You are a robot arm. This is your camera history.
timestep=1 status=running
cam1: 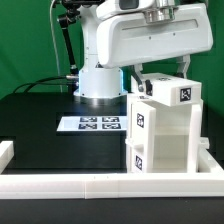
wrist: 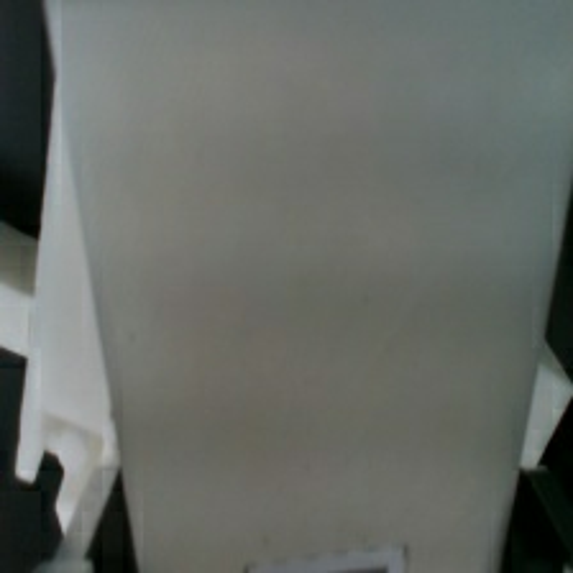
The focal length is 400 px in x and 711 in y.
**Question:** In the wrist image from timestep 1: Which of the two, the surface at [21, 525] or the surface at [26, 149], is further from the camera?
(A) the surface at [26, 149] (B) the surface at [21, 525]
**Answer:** (B)

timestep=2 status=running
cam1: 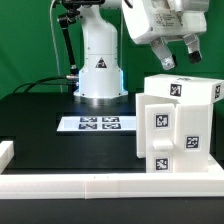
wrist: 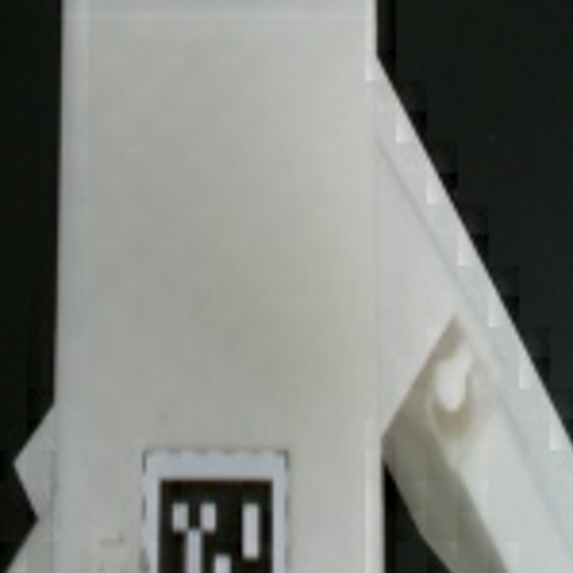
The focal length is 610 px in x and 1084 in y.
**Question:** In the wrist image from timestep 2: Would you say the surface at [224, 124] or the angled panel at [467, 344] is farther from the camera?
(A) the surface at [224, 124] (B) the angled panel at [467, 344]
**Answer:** (B)

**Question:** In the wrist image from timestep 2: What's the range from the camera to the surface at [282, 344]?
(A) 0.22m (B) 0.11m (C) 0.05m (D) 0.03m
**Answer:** (B)

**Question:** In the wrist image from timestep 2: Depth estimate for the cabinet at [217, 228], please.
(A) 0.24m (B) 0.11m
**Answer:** (B)

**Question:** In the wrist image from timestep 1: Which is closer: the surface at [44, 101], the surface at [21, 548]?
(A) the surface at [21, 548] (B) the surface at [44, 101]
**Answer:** (B)

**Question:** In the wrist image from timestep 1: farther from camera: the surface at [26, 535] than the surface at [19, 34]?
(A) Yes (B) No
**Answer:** (A)

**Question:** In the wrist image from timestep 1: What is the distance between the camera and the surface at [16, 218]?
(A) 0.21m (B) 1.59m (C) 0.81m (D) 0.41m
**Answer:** (A)

